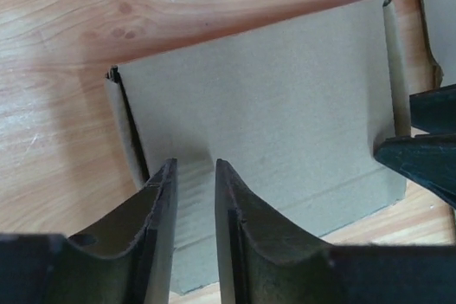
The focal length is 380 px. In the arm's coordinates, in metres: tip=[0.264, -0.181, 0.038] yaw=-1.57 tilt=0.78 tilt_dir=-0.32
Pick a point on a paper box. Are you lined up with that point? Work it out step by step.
Paper box: pixel (274, 98)
Where the gripper would land if lowered vertically: (191, 163)
Error right in the picture ≈ 0.036 m
Error up in the picture ≈ 0.026 m
Picture right, in the arm's axes = (cos(yaw), sin(yaw)) = (cos(-1.57), sin(-1.57)) = (0.001, -1.000)
Picture up, in the arm's axes = (-sin(yaw), cos(yaw)) = (1.000, 0.001)
Move = error right × picture right + error up × picture up = 0.036 × (0.001, -1.000) + 0.026 × (1.000, 0.001) = (0.026, -0.036) m
Target = tip + move = (0.264, -0.181) + (0.026, -0.036) = (0.290, -0.217) m
Distance to move = √(0.026² + (-0.036)²) = 0.044 m
Lined up (within 0.02 m)? 0.044 ≥ 0.02, so no
